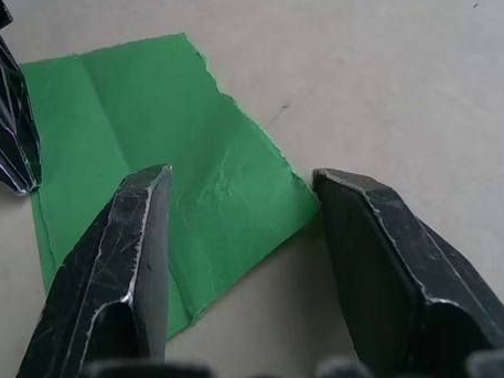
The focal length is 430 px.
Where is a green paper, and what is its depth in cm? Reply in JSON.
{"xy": [126, 108], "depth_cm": 14.6}
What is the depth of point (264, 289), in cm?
10.1
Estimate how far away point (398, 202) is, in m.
0.076
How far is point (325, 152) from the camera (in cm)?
11.5
